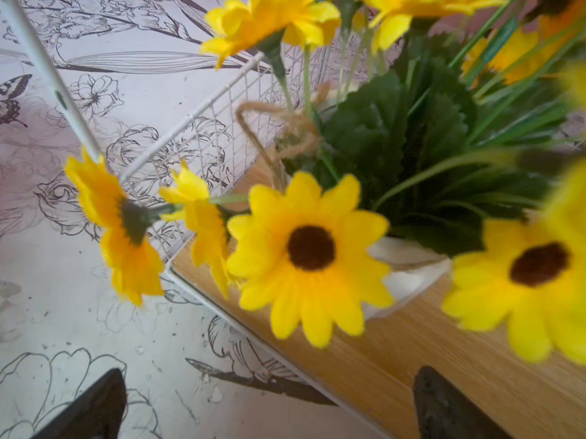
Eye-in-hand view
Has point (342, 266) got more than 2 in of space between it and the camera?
yep

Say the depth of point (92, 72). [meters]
Roughly 0.260 m.

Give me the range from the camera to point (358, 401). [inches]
Roughly 6.0 in from the viewpoint.

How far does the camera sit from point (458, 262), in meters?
0.066 m or so.

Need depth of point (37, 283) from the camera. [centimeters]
Roughly 16.4 cm.

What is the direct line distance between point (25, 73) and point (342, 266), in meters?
That's roughly 0.342 m.

